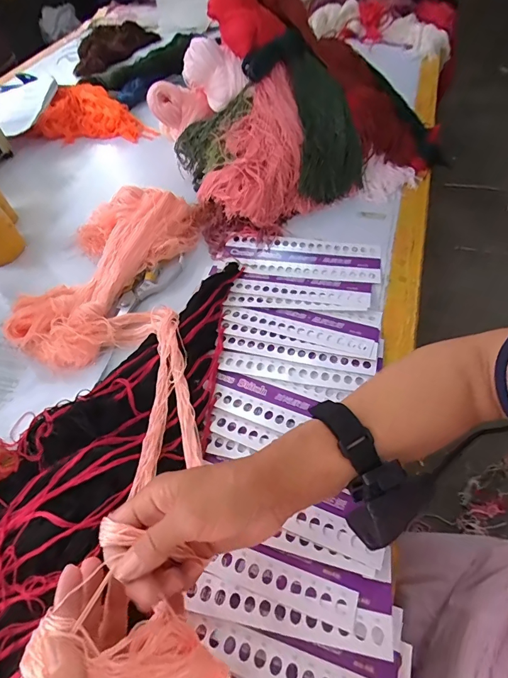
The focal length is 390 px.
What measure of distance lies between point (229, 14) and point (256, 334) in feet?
1.663

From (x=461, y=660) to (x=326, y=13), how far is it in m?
1.780

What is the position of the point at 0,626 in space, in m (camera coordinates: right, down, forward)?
(-0.212, 0.240, 0.327)

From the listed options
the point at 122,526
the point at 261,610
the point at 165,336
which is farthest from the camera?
the point at 165,336

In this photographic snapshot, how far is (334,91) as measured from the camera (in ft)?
2.221

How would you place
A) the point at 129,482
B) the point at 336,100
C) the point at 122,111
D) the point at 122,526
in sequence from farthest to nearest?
the point at 122,111
the point at 336,100
the point at 129,482
the point at 122,526

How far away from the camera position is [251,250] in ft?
2.057

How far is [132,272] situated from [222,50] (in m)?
0.398

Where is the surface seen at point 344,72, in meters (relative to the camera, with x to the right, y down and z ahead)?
(0.165, -0.485, 0.710)

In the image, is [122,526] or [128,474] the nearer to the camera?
[122,526]

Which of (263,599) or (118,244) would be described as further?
(118,244)

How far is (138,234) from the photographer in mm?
598

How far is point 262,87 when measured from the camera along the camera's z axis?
62.6cm

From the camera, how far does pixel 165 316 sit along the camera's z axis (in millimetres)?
531

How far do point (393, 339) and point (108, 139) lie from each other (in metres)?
0.822

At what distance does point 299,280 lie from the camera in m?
0.580

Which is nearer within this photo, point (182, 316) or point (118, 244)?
point (182, 316)

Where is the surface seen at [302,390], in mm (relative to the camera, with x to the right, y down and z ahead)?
(59, 62, 470)

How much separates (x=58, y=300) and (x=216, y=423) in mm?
295

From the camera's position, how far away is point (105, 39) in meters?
1.246

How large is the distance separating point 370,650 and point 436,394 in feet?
0.700

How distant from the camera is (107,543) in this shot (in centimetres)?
27.7

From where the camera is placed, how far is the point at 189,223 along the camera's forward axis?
658 mm
